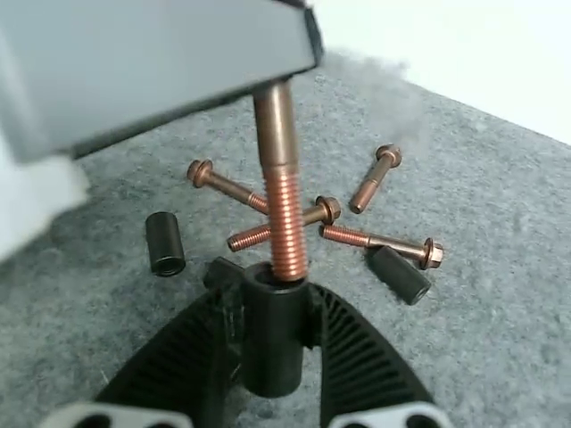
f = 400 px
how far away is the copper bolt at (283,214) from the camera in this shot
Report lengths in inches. 4.4 in
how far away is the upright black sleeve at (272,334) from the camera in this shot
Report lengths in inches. 4.6 in
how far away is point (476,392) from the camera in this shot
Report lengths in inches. 7.9 in
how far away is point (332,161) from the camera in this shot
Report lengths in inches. 12.1 in
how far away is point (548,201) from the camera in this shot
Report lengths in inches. 12.6 in
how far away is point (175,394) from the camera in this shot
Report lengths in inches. 3.2 in
